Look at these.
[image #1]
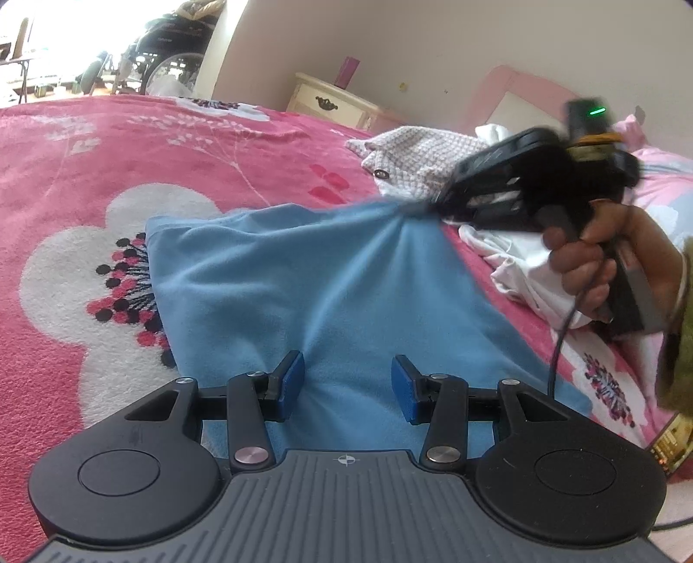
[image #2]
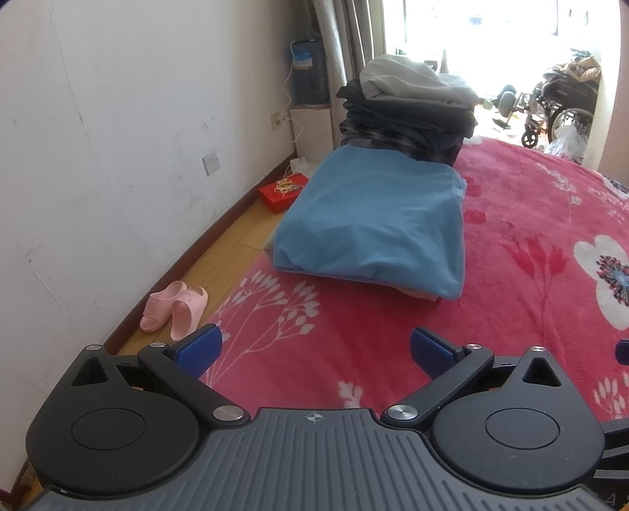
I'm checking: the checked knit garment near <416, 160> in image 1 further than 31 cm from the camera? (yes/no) Yes.
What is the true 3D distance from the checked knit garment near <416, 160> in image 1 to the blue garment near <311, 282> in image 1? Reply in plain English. My estimate is 45 cm.
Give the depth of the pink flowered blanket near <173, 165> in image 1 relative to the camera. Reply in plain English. The camera is 28 cm from the pink flowered blanket near <173, 165> in image 1.
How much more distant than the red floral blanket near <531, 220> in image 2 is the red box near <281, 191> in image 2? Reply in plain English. About 94 cm further away.
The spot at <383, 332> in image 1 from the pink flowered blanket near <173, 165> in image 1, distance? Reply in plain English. Estimated: 27 cm.
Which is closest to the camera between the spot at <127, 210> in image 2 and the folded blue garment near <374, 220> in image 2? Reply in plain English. That's the folded blue garment near <374, 220> in image 2.
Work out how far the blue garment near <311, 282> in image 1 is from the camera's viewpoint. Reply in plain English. The depth is 19 cm.
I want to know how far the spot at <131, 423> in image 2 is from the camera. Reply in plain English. Roughly 5 cm.
